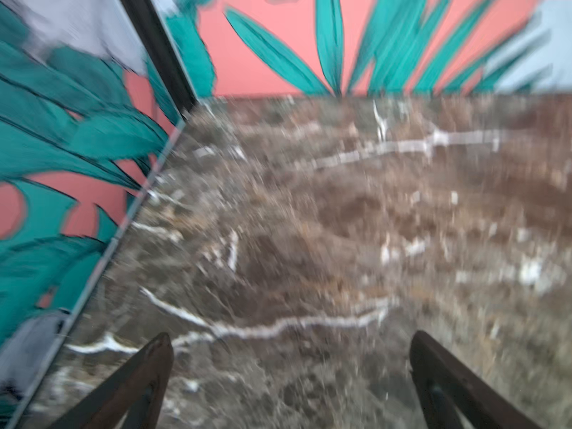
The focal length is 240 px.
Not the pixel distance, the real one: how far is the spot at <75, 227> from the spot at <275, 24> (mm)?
About 351 mm.
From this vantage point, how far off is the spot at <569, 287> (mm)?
About 187 mm.
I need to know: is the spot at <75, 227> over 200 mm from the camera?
Yep.
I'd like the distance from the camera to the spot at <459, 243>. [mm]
About 218 mm.
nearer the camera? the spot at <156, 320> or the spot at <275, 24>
The spot at <156, 320>.
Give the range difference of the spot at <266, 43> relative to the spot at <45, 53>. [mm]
About 111 mm.
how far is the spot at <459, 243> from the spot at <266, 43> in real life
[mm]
About 352 mm.
